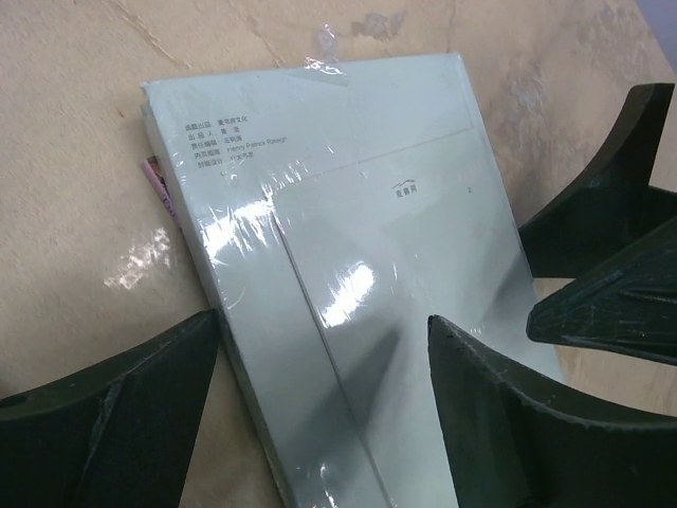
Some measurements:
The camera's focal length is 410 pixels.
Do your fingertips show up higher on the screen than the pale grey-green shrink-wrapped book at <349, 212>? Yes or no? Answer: No.
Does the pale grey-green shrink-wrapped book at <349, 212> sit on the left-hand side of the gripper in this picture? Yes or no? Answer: No.
